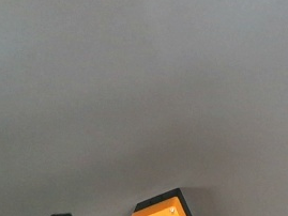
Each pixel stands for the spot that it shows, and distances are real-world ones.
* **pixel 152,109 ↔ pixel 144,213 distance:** 5.7 inches
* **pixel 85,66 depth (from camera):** 24.4 inches
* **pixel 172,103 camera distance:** 23.9 inches
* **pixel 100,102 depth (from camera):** 24.7 inches
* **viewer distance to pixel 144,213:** 23.6 inches
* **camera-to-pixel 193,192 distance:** 24.9 inches
